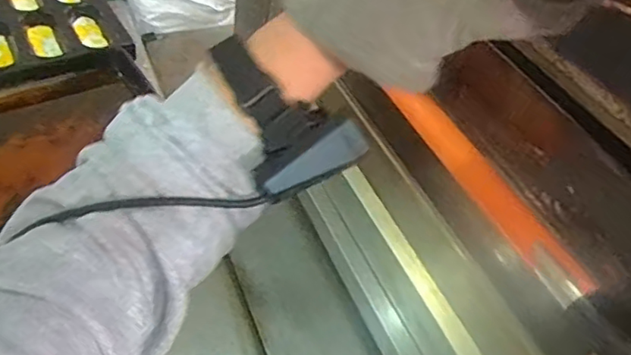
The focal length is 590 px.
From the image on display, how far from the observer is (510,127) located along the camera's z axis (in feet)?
1.821

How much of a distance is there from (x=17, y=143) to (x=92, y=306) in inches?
29.62

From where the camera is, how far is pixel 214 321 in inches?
31.56

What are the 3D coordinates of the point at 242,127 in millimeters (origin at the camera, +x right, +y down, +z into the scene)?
(-44, -30, 349)

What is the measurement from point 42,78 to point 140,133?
852mm

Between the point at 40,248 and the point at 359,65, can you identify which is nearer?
the point at 40,248

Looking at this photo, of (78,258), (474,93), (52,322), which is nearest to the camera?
(52,322)

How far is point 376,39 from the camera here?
33.6 centimetres

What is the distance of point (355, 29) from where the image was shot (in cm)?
33.4

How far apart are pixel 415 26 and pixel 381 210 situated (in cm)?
50.9

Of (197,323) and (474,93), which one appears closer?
(474,93)

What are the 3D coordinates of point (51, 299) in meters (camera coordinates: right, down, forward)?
(-0.130, 0.060, 0.282)

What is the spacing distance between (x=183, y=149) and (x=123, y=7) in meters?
1.183

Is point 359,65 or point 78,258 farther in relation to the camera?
point 359,65

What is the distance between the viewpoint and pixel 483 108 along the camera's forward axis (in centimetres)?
58.0

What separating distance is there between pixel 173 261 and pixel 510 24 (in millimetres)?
229

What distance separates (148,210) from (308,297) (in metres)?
0.593

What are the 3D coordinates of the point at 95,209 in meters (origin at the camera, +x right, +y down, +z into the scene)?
(-0.124, 0.018, 0.324)

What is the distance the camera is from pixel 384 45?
337mm

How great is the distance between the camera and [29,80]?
1.050 meters

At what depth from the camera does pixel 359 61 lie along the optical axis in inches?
13.57

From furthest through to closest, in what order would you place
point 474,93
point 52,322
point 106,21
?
1. point 106,21
2. point 474,93
3. point 52,322

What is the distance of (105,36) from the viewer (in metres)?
1.173
